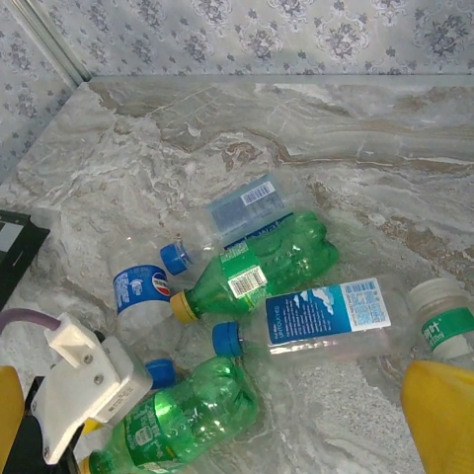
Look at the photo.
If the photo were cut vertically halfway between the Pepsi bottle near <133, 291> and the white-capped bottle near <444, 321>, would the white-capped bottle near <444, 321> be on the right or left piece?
right

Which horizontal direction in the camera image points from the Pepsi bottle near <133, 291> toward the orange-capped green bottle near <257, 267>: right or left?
right

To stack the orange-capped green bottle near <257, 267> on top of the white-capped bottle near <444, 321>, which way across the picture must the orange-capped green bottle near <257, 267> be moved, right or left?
right

